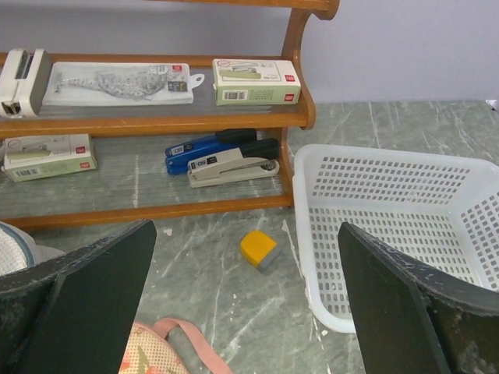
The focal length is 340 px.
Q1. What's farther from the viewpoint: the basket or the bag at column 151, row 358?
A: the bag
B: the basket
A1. B

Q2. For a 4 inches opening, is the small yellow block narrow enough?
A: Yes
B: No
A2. A

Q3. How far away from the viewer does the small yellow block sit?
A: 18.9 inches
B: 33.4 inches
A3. A

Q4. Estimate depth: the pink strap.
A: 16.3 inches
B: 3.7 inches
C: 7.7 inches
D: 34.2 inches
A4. A

